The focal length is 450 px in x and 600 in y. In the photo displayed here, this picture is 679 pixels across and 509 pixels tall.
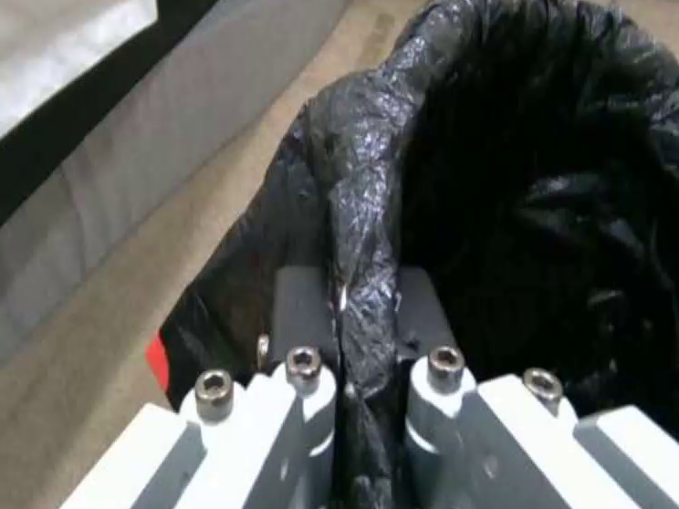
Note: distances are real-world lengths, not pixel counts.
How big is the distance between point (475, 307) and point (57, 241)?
0.490 m

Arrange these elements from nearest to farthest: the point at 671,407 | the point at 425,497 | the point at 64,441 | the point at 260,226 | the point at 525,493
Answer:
the point at 525,493
the point at 425,497
the point at 260,226
the point at 671,407
the point at 64,441

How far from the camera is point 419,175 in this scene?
0.560 ft

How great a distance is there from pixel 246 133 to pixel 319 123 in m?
0.699

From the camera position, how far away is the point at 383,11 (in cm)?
116.2

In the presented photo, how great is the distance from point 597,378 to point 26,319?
56.6 cm

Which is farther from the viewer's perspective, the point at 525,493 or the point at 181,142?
the point at 181,142

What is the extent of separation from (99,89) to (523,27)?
0.417m

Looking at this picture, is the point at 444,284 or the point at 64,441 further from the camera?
the point at 64,441

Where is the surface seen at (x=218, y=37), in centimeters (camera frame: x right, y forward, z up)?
(-17.8, 64.2, 23.9)

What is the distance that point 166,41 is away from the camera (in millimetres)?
534

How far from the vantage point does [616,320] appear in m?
0.212

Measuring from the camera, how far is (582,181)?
19.9 cm

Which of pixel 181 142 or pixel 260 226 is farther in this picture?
pixel 181 142

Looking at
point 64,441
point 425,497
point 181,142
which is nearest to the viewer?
point 425,497

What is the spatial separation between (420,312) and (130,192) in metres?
0.573

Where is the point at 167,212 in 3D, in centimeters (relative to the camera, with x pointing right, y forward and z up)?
(-26.1, 65.7, 4.7)

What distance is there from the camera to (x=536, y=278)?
0.703 ft

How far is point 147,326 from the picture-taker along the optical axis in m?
0.549

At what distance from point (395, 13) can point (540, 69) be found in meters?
1.073

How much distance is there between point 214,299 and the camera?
0.556 feet

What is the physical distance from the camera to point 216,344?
0.175 metres

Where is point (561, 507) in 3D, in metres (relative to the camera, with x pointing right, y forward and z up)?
(0.031, 0.064, -0.026)
